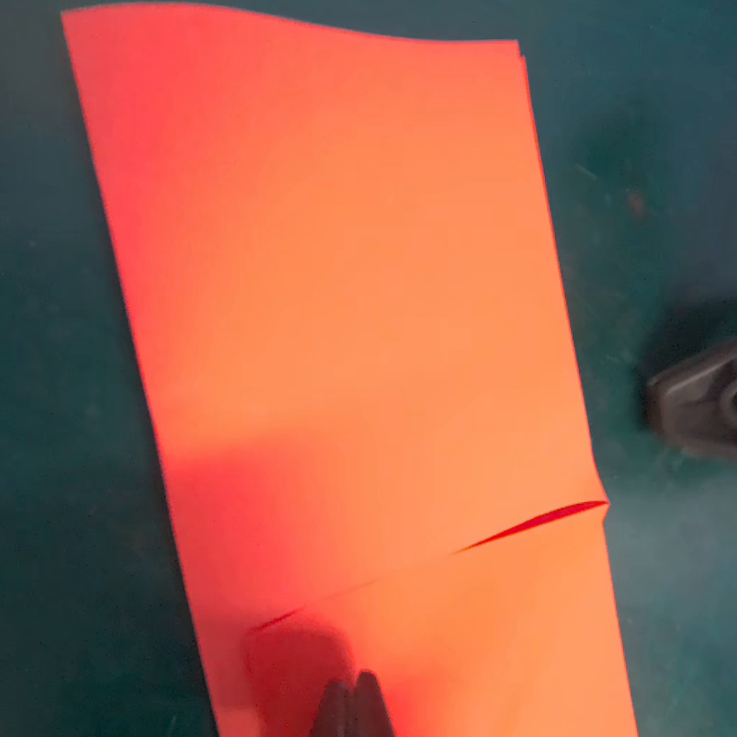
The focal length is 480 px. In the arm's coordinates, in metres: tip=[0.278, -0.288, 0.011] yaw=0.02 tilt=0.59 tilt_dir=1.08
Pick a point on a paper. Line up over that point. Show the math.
Paper: pixel (322, 172)
Spot straight below the gripper: (345, 678)
Gap right in the image ~ -0.005 m
Gap up in the image ~ 0.096 m
Image right, in the arm's axes = (cos(yaw), sin(yaw)) = (cos(0.02), sin(0.02)) = (1.000, 0.020)
Image up, in the arm's axes = (-sin(yaw), cos(yaw)) = (-0.020, 1.000)
Move = gap right * image right + gap up * image up = -0.005 * (1.000, 0.020) + 0.096 * (-0.020, 1.000) = (-0.007, 0.096) m
Target = tip + move = (0.278, -0.288) + (-0.007, 0.096) = (0.271, -0.192) m
Distance to move = sqrt((-0.007)**2 + 0.096**2) = 0.096 m
Lined up to begin with (within 0.02 m)? 0.096 >= 0.02, so no
